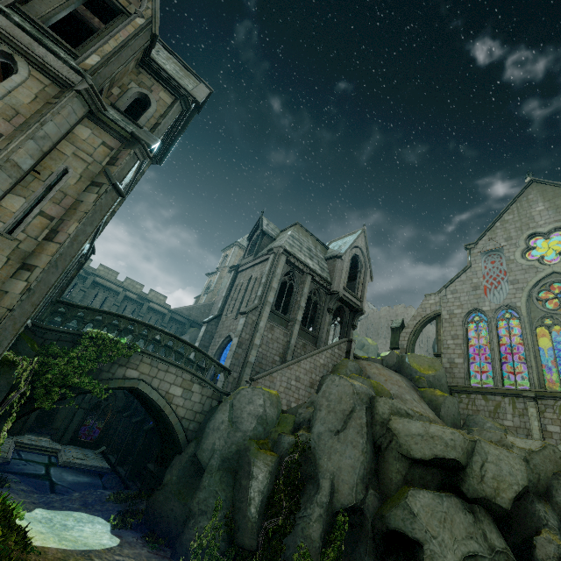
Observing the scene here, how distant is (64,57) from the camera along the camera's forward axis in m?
9.88

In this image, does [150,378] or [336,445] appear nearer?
[336,445]

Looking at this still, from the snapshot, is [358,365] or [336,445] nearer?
[336,445]

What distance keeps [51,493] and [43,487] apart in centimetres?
77

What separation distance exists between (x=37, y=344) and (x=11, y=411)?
90.3 inches

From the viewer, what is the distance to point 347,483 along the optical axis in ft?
34.9

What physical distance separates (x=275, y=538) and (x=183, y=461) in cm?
509

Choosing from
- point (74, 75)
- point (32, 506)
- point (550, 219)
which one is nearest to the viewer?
point (74, 75)

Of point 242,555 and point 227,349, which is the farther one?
point 227,349

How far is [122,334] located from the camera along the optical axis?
1557 cm

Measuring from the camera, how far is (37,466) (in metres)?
17.3

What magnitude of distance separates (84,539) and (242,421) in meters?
6.66

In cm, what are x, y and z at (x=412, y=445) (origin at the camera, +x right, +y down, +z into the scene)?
(486, 609, 1034)

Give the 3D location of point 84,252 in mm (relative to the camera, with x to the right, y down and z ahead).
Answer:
(-9052, -1316, 12961)

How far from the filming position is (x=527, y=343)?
20969 mm

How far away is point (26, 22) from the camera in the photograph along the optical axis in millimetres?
9758

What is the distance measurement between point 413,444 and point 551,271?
21.4m

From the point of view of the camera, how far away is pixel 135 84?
44.8 feet

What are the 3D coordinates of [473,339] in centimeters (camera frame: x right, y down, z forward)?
(2027, 621, 2942)

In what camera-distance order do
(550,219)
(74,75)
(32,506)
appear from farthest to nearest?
(550,219), (32,506), (74,75)

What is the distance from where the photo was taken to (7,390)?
8102 mm

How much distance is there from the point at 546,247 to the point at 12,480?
44.2m

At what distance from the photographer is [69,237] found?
29.1 ft
